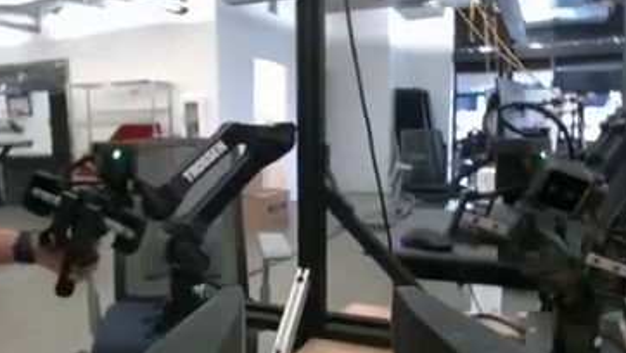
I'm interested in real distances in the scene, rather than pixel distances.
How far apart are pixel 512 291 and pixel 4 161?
17.584 ft

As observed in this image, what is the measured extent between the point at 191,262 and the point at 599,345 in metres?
0.616

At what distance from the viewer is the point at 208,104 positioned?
585.5 cm

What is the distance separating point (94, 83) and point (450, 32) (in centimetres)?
363.2

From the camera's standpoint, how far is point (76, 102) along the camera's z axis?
18.840ft

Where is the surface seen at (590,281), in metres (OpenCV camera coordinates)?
(0.281, 0.108, 0.586)

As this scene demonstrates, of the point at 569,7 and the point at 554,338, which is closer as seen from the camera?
the point at 554,338

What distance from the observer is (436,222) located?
1394 millimetres

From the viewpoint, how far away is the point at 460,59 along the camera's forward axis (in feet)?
18.657

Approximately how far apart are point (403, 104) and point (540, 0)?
155.3 cm

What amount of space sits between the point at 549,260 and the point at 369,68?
539.1 centimetres

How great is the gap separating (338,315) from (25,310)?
3.202 meters

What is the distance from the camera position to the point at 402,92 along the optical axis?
5.782 meters

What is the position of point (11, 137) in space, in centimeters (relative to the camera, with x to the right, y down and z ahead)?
(-299.4, -38.6, 538.8)

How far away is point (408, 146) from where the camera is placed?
18.870 ft

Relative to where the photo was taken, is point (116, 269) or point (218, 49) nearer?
point (116, 269)

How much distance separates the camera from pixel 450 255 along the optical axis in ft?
3.731

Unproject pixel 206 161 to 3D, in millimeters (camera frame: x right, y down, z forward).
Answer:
(-180, -24, 938)

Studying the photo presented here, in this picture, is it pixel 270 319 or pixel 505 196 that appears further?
pixel 270 319

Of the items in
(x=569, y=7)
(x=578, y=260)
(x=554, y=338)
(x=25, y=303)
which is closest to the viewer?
(x=578, y=260)

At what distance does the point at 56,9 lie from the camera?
5.642 meters

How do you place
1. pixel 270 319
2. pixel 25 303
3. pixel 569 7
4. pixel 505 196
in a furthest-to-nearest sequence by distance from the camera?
pixel 569 7 > pixel 25 303 > pixel 270 319 > pixel 505 196

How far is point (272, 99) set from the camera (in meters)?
5.977
